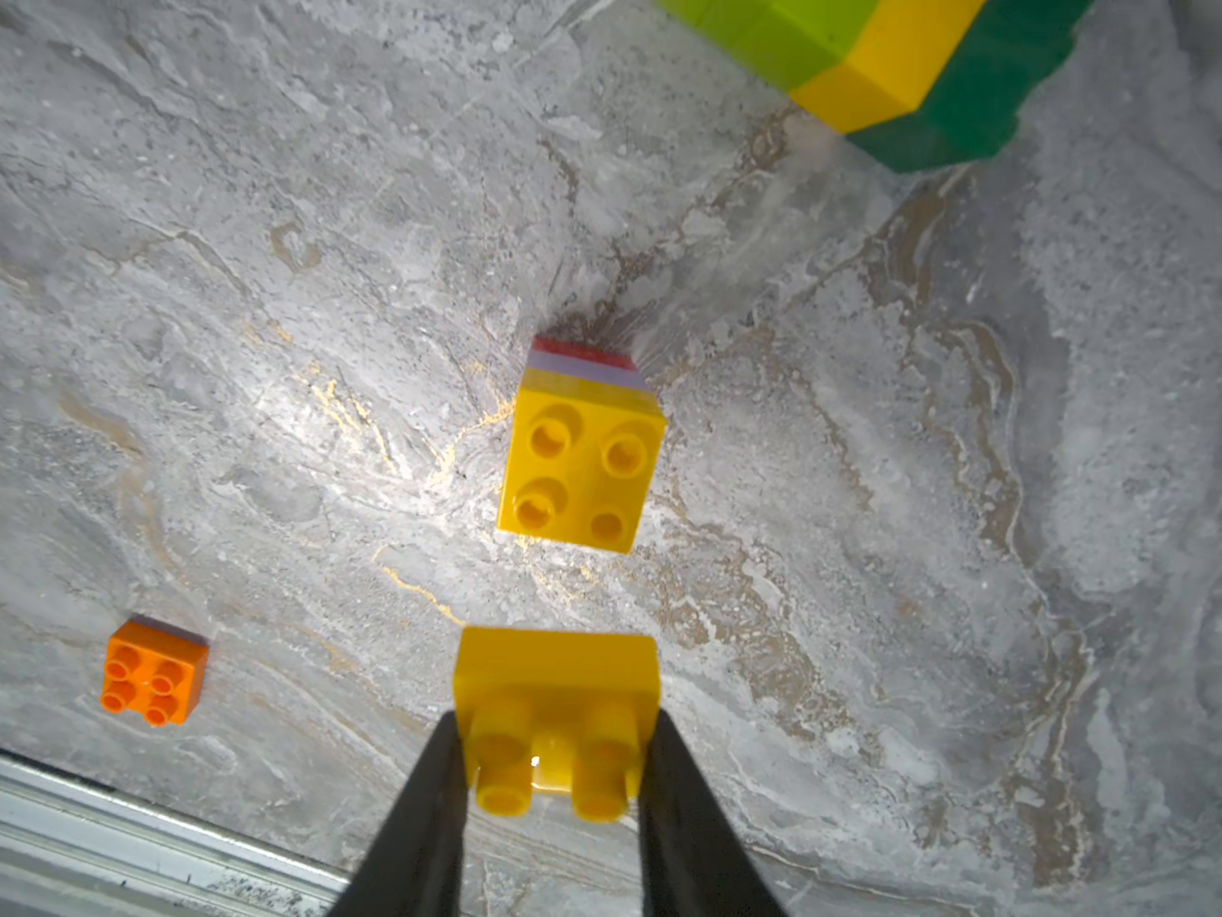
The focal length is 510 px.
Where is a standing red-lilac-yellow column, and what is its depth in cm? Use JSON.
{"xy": [583, 468], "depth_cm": 10.6}
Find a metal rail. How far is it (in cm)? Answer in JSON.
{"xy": [48, 819], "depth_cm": 23.2}
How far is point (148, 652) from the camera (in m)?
0.19
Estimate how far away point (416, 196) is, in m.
0.14
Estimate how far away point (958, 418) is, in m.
0.17
